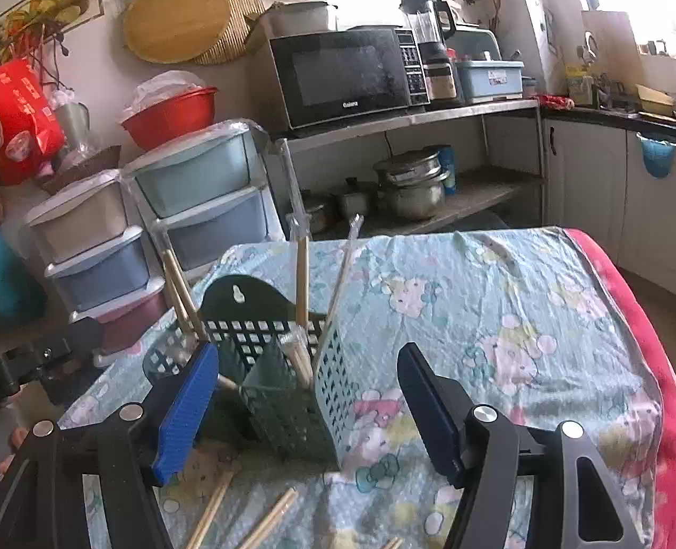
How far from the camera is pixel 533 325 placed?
1.129 feet

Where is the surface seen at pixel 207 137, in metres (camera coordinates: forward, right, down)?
(0.671, -0.301, -0.322)

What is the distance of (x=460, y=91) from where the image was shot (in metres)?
0.92

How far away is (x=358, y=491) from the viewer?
228 millimetres

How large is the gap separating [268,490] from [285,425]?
75 millimetres

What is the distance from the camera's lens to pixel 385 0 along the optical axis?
101.8 cm

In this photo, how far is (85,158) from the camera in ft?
2.01

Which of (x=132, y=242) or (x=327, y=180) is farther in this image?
(x=327, y=180)

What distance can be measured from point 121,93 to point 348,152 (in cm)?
87.1

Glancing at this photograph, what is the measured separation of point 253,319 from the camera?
0.28m

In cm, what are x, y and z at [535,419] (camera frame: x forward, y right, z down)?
(23.8, 18.4, 13.3)

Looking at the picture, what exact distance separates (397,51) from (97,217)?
3.151ft

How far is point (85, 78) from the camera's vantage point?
69.4cm

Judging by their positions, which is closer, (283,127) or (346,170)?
(283,127)

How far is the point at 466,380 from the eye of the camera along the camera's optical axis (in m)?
0.31

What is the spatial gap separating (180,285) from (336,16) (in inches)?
33.37

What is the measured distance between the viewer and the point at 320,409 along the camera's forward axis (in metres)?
0.21

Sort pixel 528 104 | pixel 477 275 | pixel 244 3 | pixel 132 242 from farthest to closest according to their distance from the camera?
pixel 528 104 > pixel 244 3 > pixel 132 242 > pixel 477 275

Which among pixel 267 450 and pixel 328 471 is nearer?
pixel 328 471

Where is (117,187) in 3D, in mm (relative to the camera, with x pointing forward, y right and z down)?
(669, -558, -221)

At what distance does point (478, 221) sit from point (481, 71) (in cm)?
59.9

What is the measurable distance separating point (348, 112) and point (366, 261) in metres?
0.47

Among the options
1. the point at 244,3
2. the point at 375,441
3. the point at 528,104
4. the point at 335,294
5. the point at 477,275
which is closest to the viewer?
the point at 335,294
